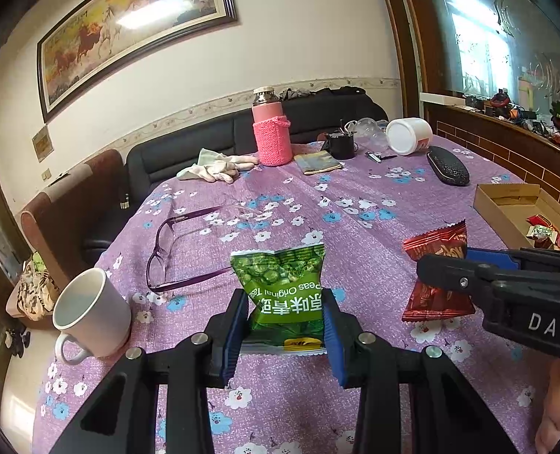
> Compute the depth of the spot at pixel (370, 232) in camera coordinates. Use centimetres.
25 cm
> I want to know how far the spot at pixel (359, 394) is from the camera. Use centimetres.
12 cm
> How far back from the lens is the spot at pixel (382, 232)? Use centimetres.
25 cm
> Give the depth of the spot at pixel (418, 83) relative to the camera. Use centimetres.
115 cm
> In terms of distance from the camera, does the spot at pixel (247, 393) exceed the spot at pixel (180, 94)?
nope
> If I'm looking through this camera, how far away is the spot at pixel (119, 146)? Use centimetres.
140 cm
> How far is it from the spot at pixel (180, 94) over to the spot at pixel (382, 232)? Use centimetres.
167 cm
